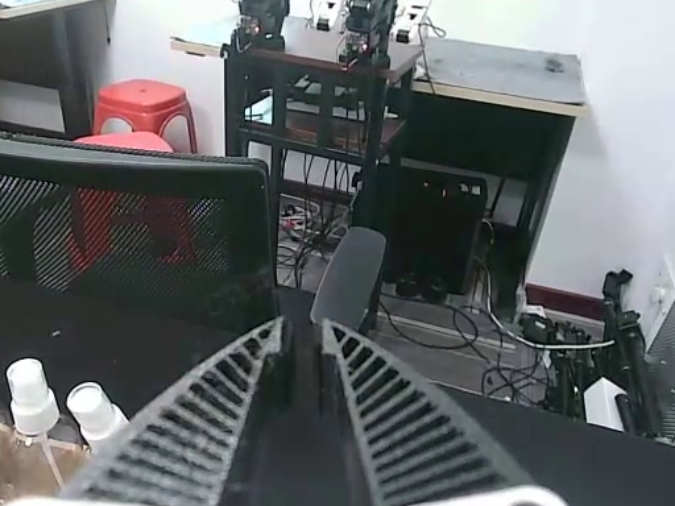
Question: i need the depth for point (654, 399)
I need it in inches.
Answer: It's about 43.5 in away.

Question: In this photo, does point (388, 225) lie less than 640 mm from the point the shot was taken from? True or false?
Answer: false

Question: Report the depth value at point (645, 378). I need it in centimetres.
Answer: 114.6 cm from the camera.

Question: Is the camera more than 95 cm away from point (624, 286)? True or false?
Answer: true

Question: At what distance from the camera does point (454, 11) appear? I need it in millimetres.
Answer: Estimated at 1481 mm.

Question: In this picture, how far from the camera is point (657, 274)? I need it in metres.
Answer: About 1.410 m.

